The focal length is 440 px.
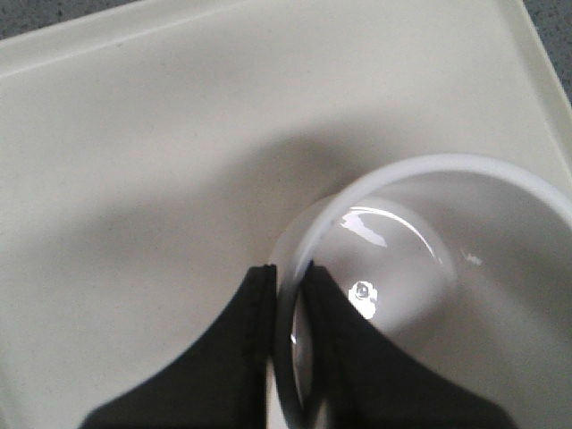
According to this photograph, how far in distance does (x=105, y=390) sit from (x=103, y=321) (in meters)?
0.027

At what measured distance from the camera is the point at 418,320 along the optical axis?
0.581 ft

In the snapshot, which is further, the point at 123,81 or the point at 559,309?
the point at 123,81

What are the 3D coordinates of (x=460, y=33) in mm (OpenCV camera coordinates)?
(91, -84, 230)

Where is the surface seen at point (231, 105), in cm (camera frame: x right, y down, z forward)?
(-2.5, -4.1, 20.1)

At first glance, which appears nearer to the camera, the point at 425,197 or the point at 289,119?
the point at 425,197

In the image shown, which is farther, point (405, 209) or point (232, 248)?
point (232, 248)

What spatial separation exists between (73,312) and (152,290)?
0.031m

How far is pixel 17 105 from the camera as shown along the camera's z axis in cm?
18.2

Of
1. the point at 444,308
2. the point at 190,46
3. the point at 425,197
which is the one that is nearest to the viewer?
the point at 425,197

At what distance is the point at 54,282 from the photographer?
17.8cm

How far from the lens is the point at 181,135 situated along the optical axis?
0.195 metres

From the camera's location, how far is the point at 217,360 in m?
0.072

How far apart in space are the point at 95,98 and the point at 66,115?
14 millimetres

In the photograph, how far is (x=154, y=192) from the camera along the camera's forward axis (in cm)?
19.0

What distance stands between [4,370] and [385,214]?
6.33 inches

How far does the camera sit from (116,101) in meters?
0.190

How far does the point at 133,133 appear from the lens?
0.625 feet

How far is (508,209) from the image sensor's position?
0.132 m

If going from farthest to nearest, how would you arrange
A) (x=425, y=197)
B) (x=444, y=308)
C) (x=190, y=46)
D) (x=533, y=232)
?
(x=190, y=46) → (x=444, y=308) → (x=425, y=197) → (x=533, y=232)

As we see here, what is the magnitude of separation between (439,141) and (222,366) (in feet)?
0.597

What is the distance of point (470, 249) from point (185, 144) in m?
0.125

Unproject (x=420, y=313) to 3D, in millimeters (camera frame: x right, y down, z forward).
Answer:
(54, 48, 177)
